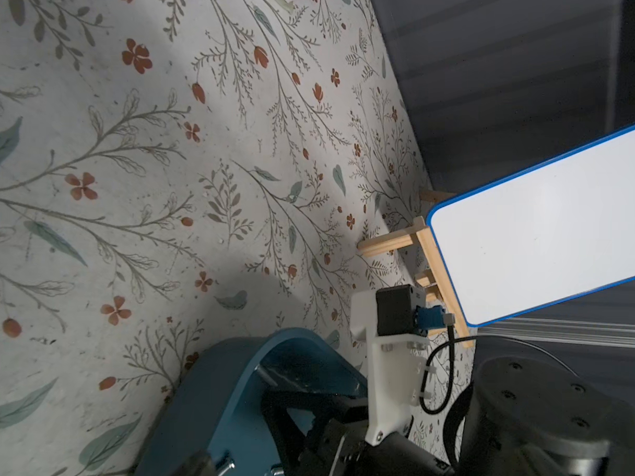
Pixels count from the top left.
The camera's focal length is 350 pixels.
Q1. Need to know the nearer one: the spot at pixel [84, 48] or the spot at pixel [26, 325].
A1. The spot at pixel [26, 325].

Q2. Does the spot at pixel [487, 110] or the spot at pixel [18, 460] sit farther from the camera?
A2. The spot at pixel [487, 110].

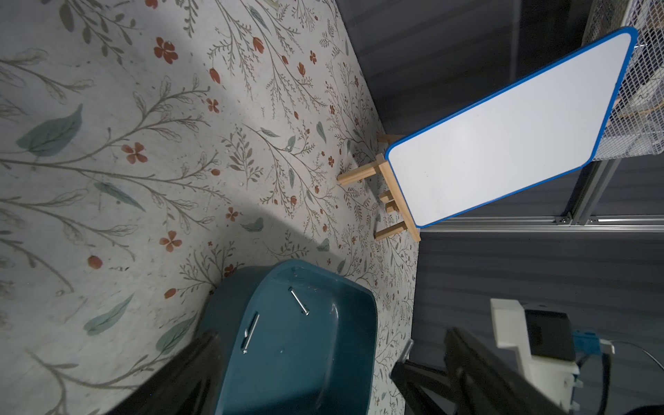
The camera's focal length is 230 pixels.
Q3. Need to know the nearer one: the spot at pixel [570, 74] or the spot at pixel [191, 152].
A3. The spot at pixel [191, 152].

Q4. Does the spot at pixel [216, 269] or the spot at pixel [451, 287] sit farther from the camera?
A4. The spot at pixel [451, 287].

